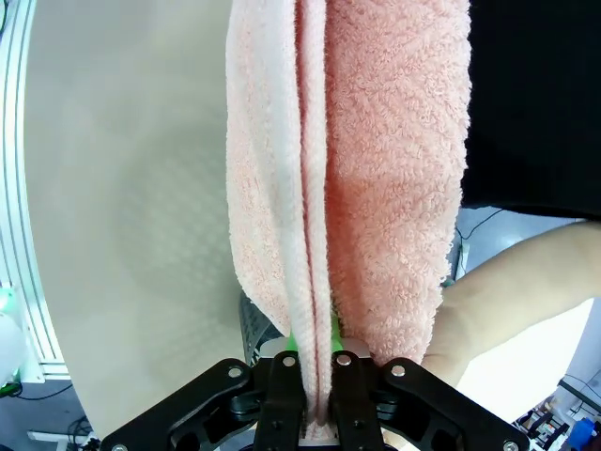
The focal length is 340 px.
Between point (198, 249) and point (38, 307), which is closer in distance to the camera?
point (198, 249)

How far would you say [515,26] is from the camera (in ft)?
0.981

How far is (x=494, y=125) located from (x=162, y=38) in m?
0.468

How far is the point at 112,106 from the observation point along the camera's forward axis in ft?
1.320

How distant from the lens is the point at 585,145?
0.274 m

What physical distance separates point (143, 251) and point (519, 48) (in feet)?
1.911

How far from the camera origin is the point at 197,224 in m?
0.489

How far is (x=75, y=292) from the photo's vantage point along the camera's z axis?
0.446 metres

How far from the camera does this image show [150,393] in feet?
1.744

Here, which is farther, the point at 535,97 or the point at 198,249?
the point at 198,249

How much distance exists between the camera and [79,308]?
454 mm

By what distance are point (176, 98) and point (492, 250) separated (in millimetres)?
2246

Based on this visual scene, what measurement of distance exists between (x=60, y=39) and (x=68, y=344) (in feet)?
1.592

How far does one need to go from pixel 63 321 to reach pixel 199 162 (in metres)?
0.349

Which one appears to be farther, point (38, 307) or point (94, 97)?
point (38, 307)

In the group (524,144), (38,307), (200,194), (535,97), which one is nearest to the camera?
(535,97)

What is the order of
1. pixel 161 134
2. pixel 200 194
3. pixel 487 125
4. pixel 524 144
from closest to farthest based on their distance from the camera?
1. pixel 524 144
2. pixel 487 125
3. pixel 161 134
4. pixel 200 194

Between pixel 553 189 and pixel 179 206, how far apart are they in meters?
0.508

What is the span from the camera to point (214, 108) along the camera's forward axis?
454mm

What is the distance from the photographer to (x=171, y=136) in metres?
0.444

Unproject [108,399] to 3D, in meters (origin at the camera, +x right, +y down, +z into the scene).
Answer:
(-0.360, 0.313, 0.507)

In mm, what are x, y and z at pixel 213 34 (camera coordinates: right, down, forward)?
(-127, -286, 423)

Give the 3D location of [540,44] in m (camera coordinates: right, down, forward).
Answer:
(0.277, -0.217, 0.279)
